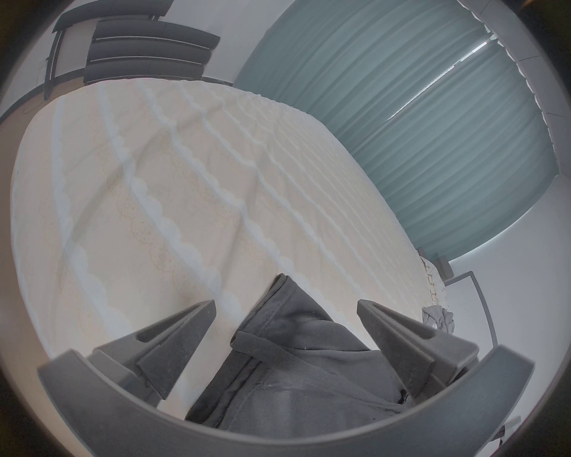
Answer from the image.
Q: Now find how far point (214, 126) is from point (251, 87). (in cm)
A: 195.8 cm
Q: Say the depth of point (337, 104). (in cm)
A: 116.2 cm
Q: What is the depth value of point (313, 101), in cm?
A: 124.4 cm
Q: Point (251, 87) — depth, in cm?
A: 143.8 cm
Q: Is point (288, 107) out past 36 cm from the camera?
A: Yes
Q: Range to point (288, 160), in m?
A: 0.321 m
